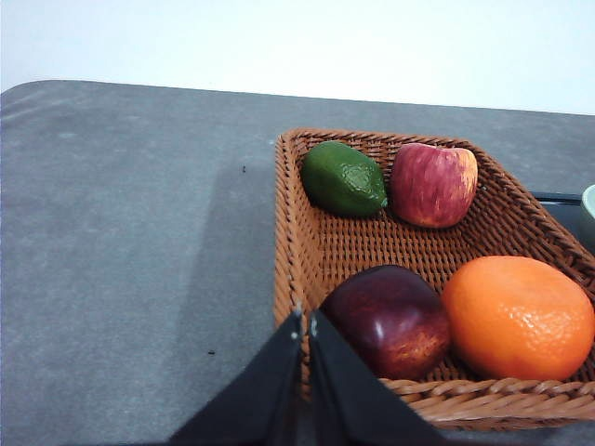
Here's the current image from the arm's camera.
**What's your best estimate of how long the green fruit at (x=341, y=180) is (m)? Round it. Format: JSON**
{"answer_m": 0.08}

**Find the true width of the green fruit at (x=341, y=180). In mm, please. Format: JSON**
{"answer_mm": 56}

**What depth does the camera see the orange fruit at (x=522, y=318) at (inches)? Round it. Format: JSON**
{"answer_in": 8}

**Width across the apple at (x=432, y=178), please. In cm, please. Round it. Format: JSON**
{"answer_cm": 7}

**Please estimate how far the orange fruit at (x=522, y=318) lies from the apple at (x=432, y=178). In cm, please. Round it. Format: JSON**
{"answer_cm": 15}

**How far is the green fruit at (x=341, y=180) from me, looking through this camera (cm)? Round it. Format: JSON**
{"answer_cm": 35}

